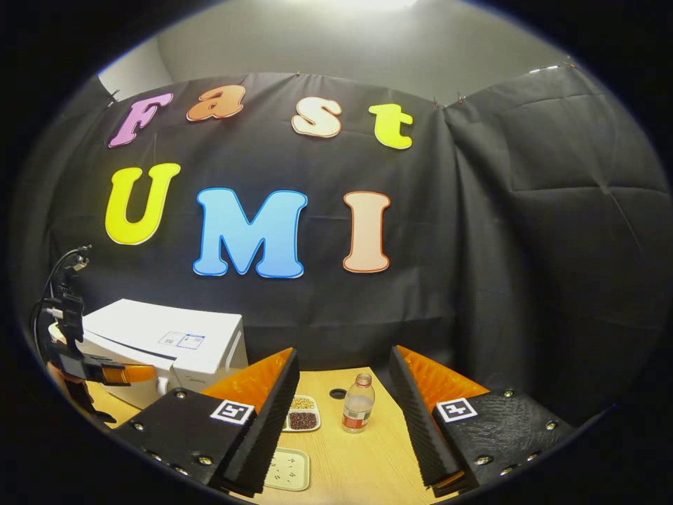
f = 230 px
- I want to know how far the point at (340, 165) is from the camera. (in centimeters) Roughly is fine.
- 68 cm
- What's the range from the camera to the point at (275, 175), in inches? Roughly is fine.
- 24 in
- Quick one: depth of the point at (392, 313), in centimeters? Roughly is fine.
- 71 cm
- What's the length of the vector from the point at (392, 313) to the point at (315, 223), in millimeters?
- 416 mm
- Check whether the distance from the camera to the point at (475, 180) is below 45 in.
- Yes
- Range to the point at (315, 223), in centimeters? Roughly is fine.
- 66 cm
